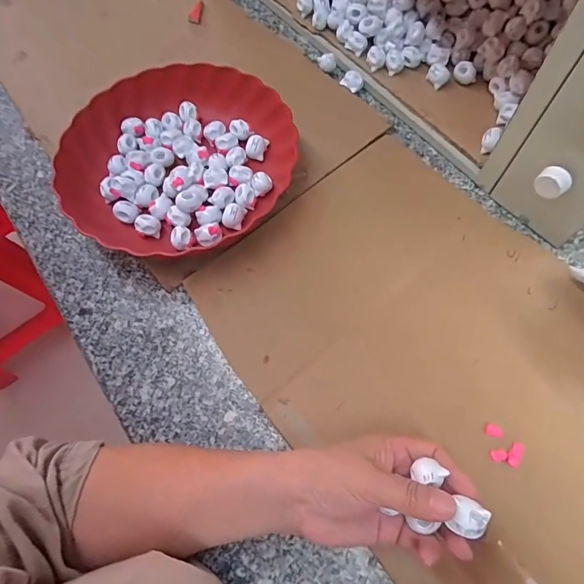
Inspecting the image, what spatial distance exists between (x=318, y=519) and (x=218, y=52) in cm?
55.5

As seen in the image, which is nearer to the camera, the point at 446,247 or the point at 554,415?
the point at 554,415

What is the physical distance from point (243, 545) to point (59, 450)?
0.156m

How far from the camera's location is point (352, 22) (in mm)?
483

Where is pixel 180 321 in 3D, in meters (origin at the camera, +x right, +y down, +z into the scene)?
(-0.110, 0.029, 0.379)

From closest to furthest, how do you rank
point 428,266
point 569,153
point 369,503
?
point 369,503 < point 569,153 < point 428,266

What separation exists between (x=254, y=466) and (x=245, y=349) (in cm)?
11.1

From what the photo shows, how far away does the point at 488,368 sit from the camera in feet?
1.127

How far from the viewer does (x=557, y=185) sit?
1.070 ft

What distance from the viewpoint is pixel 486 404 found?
33.1 cm

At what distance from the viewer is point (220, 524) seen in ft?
0.903

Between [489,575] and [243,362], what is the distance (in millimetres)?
245

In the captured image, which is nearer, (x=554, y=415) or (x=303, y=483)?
(x=303, y=483)

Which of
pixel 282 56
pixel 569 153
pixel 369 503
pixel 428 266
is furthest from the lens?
pixel 282 56

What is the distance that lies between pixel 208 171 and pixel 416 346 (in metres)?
0.280

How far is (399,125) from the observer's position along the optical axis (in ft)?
1.529

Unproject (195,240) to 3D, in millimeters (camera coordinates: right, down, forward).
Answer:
(-98, -53, 395)

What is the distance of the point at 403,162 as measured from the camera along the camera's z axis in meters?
0.439

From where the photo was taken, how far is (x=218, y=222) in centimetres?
39.8

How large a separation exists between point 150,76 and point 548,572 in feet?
1.950

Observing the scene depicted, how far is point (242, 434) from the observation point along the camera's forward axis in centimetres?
33.4

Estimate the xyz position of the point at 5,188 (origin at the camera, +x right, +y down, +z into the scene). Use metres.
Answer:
(-0.339, -0.123, 0.459)
